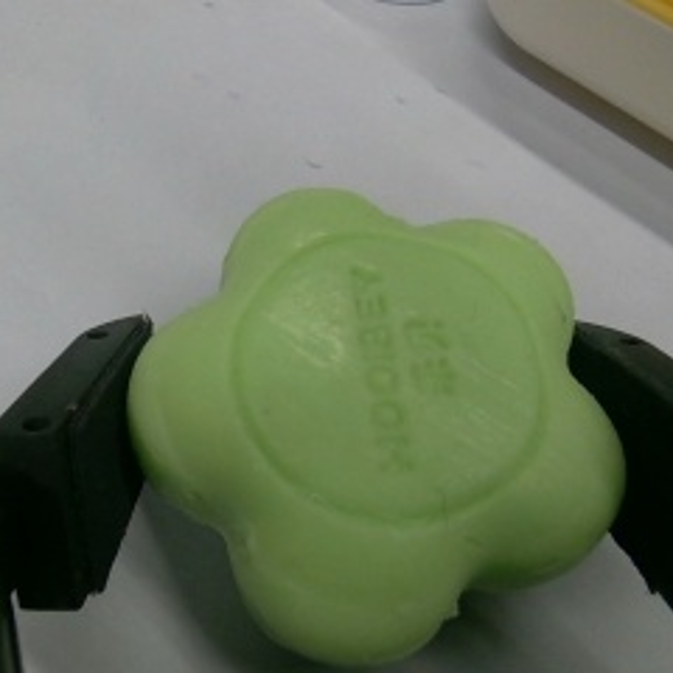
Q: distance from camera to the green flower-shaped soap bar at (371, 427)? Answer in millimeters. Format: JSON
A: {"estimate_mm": 72}
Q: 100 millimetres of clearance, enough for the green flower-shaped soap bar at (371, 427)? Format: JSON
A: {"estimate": true}
